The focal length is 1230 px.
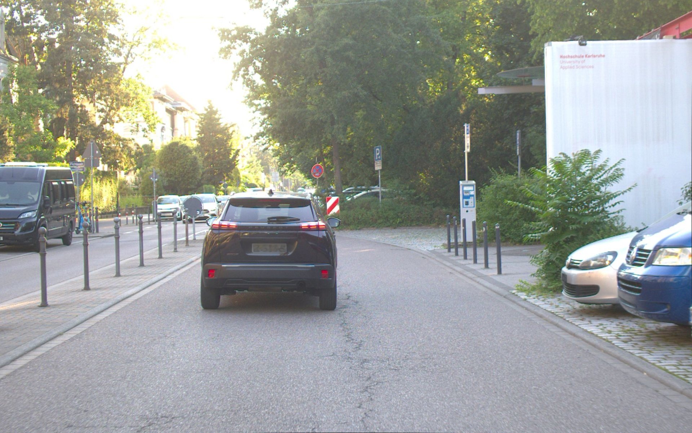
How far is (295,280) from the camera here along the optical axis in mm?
15061

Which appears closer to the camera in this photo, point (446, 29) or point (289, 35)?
point (289, 35)

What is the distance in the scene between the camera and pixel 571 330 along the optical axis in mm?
14008

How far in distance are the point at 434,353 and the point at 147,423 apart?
4231 mm

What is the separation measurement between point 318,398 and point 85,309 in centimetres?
707

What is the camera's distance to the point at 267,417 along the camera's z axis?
842 centimetres

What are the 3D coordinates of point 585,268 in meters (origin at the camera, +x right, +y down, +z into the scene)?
(2.94, 0.68, 14.98)

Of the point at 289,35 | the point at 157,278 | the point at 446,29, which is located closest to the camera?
the point at 157,278

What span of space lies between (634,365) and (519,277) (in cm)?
1061

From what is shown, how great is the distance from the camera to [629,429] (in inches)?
319

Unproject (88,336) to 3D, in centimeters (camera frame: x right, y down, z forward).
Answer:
(-268, 130, 1297)

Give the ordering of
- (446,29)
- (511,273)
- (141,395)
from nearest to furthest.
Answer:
(141,395) < (511,273) < (446,29)

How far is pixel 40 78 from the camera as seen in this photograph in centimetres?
7320

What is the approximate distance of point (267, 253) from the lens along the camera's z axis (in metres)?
15.0

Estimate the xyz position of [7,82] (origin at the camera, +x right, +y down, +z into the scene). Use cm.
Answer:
(-2080, -797, 7627)

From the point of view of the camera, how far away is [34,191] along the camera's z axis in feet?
132

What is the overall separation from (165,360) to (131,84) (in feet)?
227

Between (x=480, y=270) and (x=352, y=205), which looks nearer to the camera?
(x=480, y=270)

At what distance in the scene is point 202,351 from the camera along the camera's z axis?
11.8 metres

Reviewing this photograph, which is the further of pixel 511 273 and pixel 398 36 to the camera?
pixel 398 36

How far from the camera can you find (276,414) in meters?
8.55

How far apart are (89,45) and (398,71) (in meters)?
28.6

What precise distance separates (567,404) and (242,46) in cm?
4552
